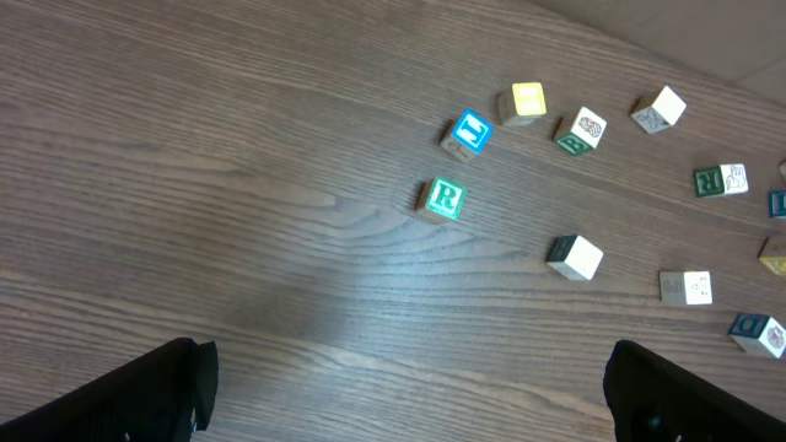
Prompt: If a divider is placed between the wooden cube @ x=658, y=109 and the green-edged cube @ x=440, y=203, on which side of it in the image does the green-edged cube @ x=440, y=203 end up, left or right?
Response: left

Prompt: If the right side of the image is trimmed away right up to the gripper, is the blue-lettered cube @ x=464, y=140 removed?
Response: yes

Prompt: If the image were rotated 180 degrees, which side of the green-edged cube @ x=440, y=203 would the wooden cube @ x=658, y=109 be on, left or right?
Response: left

